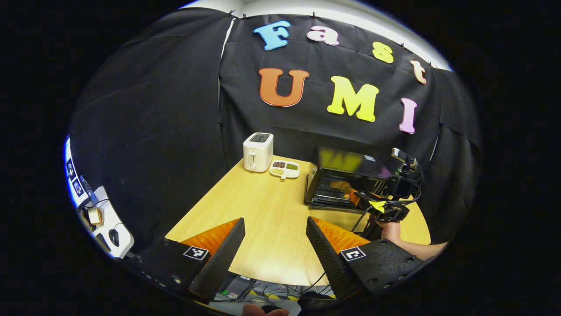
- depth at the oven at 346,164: 0.450 metres
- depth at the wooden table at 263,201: 0.501 metres
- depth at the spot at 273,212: 0.462 metres
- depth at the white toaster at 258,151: 0.605 metres
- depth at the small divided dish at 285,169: 0.689 metres
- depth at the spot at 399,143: 0.714 metres
